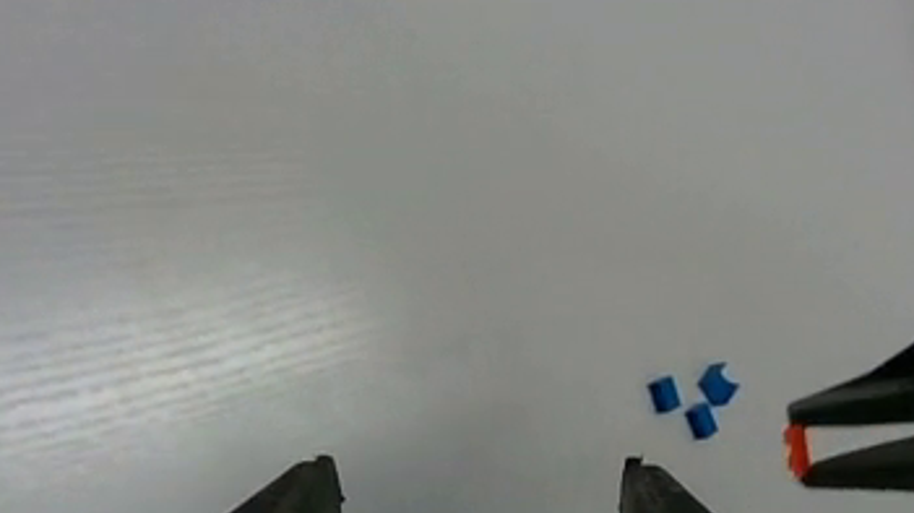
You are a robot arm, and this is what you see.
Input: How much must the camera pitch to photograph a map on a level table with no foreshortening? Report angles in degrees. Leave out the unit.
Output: 40
